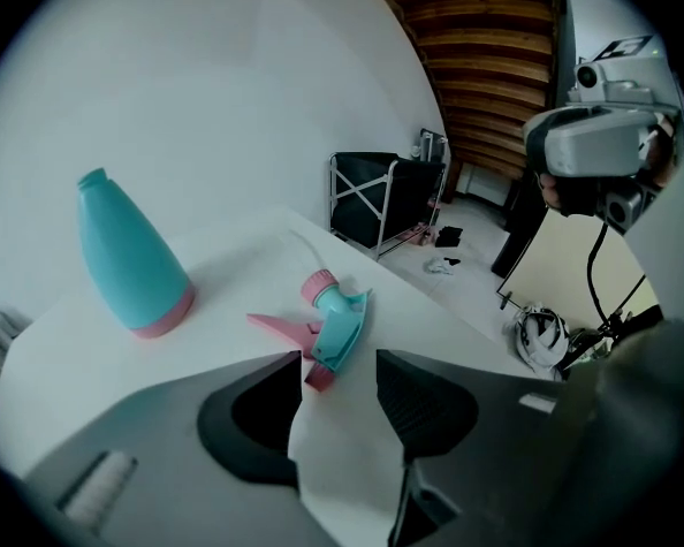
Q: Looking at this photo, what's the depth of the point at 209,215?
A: 76.7 centimetres.
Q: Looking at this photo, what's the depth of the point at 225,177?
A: 72.0 centimetres.
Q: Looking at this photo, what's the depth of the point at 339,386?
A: 10.4 centimetres.
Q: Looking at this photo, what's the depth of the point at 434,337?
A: 13.2 centimetres.
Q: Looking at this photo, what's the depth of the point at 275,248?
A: 21.6 centimetres.
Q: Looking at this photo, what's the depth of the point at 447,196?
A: 273.5 centimetres.
